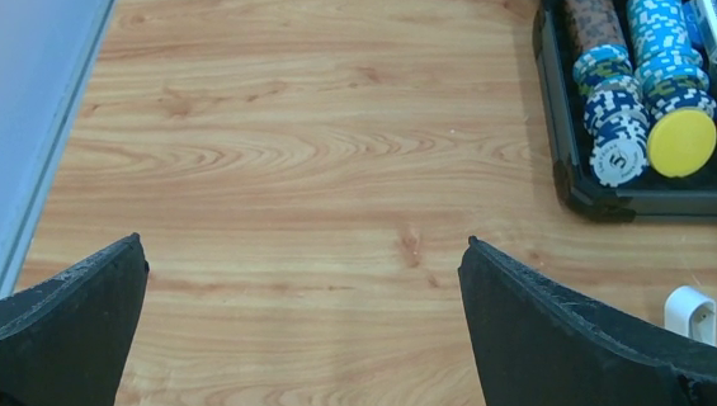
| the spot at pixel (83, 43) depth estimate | 59.3cm |
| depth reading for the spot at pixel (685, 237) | 42.3cm |
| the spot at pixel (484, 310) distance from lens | 13.3cm |
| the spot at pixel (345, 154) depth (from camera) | 47.5cm |
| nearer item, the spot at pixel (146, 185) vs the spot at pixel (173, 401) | the spot at pixel (173, 401) |
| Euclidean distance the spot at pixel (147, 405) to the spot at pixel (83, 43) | 42.3cm |
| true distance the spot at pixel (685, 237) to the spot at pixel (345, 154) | 26.5cm |
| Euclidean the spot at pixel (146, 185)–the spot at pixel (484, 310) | 40.3cm |
